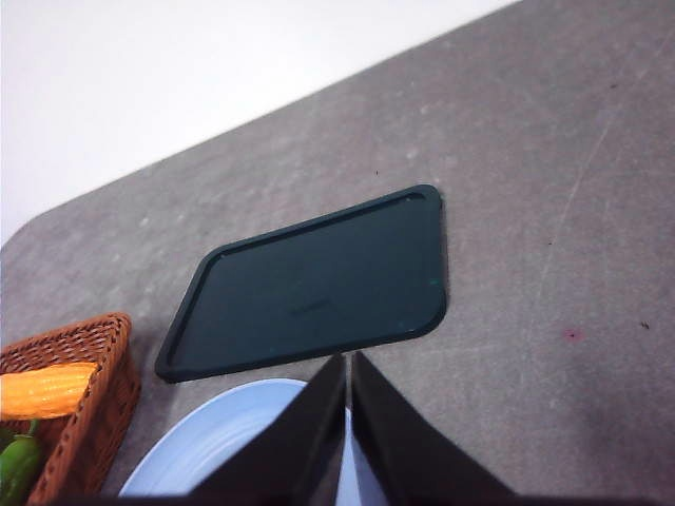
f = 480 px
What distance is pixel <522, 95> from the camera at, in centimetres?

47.4 centimetres

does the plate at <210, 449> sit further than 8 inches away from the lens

yes

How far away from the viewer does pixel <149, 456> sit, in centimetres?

33.0 centimetres

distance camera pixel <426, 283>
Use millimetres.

350 millimetres

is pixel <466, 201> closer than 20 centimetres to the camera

no

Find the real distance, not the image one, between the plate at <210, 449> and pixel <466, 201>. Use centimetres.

27.7 centimetres

